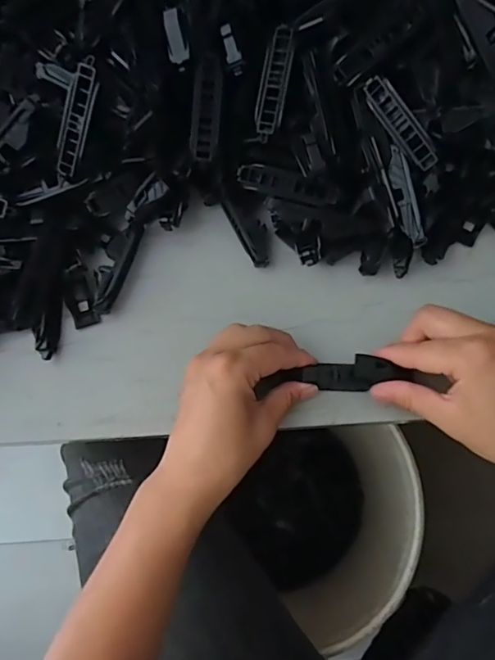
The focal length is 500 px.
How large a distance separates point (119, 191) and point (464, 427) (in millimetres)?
300

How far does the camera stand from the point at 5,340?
1.233ft

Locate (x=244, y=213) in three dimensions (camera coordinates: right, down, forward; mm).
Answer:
(-2, -89, 377)

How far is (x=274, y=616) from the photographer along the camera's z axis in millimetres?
430

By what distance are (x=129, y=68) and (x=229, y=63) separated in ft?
0.234

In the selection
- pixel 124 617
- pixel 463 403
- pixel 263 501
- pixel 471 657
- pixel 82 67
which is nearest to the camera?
pixel 124 617

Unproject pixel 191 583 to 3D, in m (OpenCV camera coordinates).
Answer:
(-0.047, 0.214, 0.418)

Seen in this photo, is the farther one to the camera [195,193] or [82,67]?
[195,193]

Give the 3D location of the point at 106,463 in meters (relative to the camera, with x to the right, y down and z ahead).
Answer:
(-0.128, 0.121, 0.448)

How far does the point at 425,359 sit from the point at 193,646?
0.299 m

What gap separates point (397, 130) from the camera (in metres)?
0.353

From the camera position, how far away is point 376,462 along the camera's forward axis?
0.794 metres

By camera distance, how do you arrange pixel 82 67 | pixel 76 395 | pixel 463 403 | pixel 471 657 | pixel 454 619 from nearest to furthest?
pixel 463 403 < pixel 82 67 < pixel 76 395 < pixel 471 657 < pixel 454 619

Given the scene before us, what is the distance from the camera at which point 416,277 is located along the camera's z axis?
1.230ft

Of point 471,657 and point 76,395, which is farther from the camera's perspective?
point 471,657

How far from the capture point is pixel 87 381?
364 millimetres

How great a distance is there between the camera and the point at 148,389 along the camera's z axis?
35.9 cm

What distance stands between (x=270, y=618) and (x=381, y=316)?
0.902 feet

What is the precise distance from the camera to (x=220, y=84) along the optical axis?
1.162 feet

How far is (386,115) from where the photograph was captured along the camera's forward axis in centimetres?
35.2

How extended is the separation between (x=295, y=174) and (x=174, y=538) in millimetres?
256

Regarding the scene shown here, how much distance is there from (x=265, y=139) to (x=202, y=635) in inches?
15.53

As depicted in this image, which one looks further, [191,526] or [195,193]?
[195,193]
